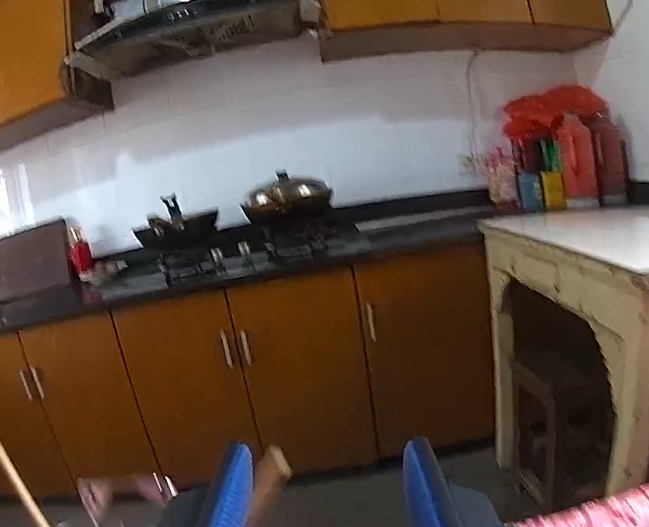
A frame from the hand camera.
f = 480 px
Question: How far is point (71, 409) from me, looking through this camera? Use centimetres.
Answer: Approximately 139.2 cm

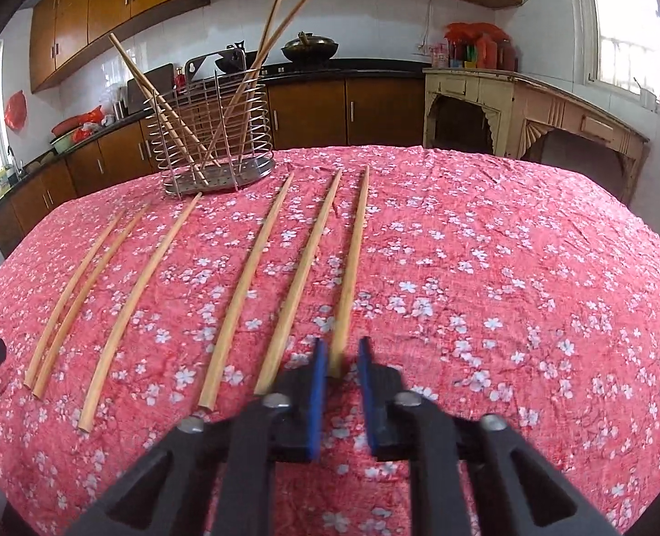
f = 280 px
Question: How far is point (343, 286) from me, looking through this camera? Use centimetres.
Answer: Approximately 16.1 cm

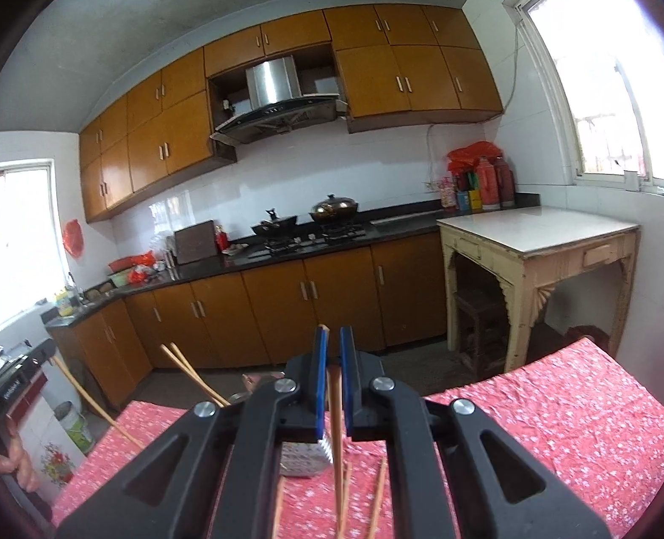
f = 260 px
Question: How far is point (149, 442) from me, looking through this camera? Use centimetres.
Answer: Approximately 36.5 cm

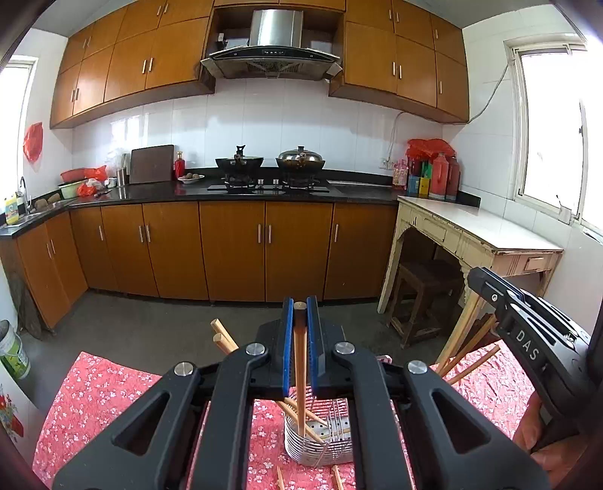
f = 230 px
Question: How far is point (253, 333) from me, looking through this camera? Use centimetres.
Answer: Approximately 123.7 cm

